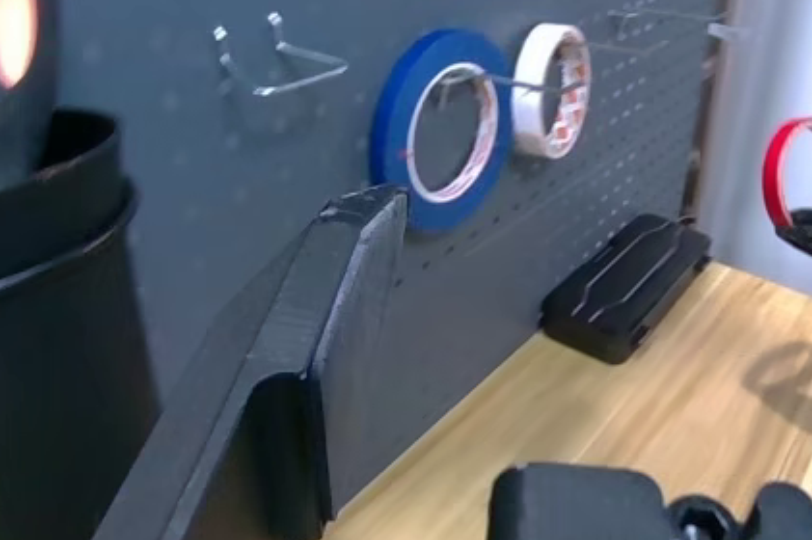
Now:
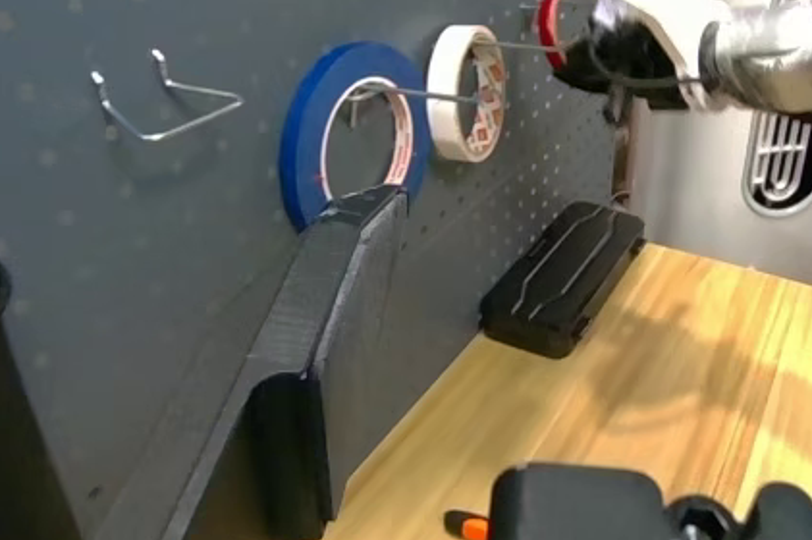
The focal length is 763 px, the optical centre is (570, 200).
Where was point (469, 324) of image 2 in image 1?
[529, 321]
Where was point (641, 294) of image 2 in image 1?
[702, 310]
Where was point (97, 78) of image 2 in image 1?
[219, 33]
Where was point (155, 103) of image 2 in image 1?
[266, 64]
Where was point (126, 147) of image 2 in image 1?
[236, 102]
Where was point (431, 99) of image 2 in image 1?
[518, 89]
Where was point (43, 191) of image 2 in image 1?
[160, 132]
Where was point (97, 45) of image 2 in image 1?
[221, 3]
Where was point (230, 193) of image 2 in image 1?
[323, 158]
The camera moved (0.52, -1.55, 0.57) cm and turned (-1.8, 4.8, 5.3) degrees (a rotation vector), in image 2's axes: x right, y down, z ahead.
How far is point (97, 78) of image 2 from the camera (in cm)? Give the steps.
Match in image 1: (219, 33)
Lens distortion: small
With the camera's turn undone = (219, 33) rotated by (1.8, -4.8, -5.3) degrees = (119, 38)
Disparity in y = 38 − 78 = -40 px
Pixels from centre = 38 − 200 = -162 px
Depth = (focal length × move down − pixels from centre × move ahead) / disparity = (763 × (-1.55) − (-162) × 0.57) / (-40) = (-1182.65 − (-92.34)) / (-40) = -1090.31 / (-40) = 27.3 cm
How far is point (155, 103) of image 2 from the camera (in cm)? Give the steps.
Match in image 1: (266, 64)
Lens distortion: small
With the camera's turn undone = (266, 64) rotated by (1.8, -4.8, -5.3) degrees = (174, 66)
Disparity in y = 66 − 103 = -37 px
Pixels from centre = 66 − 200 = -134 px
Depth = (focal length × move down − pixels from centre × move ahead) / disparity = (763 × (-1.55) − (-134) × 0.57) / (-37) = (-1182.65 − (-76.38)) / (-37) = -1106.27 / (-37) = 29.9 cm
